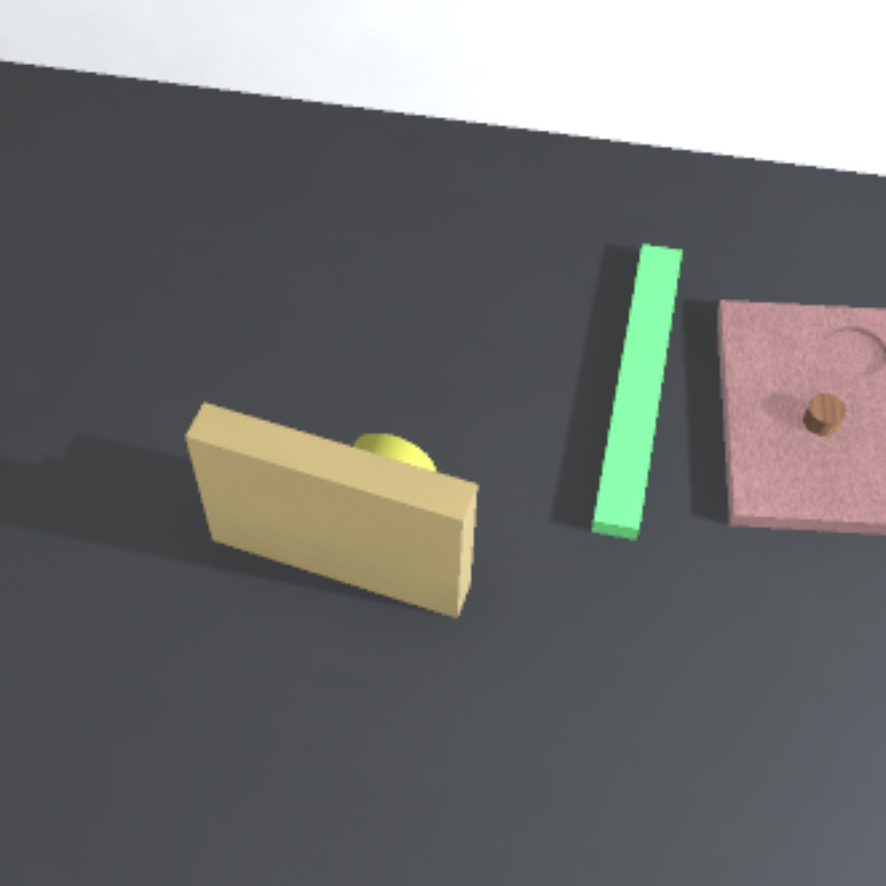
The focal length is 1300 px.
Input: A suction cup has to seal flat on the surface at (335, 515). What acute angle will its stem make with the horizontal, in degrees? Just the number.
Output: 0
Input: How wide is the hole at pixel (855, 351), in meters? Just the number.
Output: 0.04
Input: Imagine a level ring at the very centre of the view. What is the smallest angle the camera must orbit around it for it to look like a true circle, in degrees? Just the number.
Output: 35
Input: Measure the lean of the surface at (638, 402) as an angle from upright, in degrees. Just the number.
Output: 90
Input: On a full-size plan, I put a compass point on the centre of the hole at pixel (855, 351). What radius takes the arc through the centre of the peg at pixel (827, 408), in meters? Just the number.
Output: 0.06
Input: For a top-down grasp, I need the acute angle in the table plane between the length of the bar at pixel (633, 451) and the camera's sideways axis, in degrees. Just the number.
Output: 78
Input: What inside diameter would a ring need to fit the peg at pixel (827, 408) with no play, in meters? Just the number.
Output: 0.02
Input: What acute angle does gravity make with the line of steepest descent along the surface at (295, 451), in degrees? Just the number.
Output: 90
